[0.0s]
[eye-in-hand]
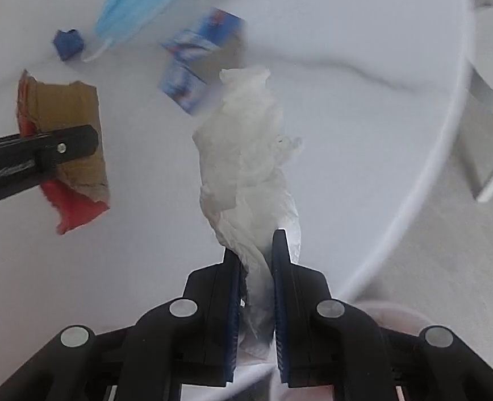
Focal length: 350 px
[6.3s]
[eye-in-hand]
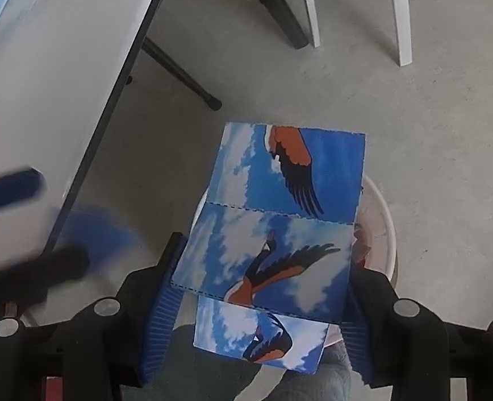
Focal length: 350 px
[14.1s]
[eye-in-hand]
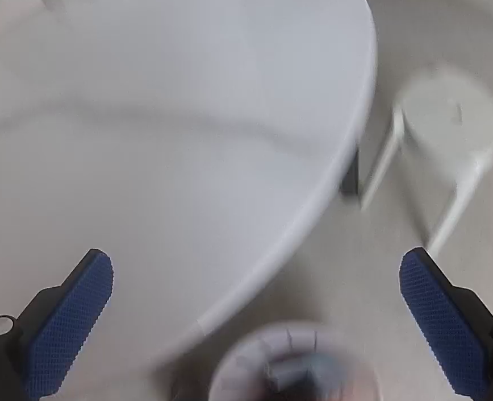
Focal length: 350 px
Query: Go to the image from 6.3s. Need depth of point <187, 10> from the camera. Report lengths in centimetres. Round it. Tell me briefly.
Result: Estimated at 118 cm.
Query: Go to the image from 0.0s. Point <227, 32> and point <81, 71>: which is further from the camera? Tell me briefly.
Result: That would be point <81, 71>.
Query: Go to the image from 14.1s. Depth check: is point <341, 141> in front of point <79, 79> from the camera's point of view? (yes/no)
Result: yes
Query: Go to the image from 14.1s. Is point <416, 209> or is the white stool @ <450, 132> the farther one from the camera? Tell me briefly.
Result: Point <416, 209> lies farther out.
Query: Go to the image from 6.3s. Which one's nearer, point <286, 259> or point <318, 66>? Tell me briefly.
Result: The nearer one is point <286, 259>.
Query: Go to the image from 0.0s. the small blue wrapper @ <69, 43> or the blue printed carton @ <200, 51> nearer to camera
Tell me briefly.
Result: It looks like the blue printed carton is nearer.
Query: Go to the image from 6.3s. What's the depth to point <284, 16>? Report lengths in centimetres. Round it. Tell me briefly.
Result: It's 83 cm away.
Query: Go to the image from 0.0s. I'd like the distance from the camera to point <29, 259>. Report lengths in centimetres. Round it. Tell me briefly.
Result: Roughly 29 cm from the viewpoint.
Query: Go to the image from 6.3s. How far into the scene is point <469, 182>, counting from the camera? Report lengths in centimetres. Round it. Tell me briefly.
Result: I'd say 77 cm.
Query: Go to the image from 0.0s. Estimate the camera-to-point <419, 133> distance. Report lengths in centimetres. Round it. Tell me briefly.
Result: It's 23 cm away.
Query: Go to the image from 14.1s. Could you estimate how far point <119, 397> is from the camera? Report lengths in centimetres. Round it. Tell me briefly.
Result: Looks like 95 cm.
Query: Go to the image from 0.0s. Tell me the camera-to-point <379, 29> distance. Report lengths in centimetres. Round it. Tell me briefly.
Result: Roughly 26 cm.
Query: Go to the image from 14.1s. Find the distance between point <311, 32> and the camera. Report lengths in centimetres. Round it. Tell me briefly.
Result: Estimated at 44 cm.
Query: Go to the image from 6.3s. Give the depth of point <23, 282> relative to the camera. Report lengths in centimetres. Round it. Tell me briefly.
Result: 10 cm or so.
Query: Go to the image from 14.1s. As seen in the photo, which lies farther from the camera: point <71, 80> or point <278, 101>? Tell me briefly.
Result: Point <71, 80> is the farther one.
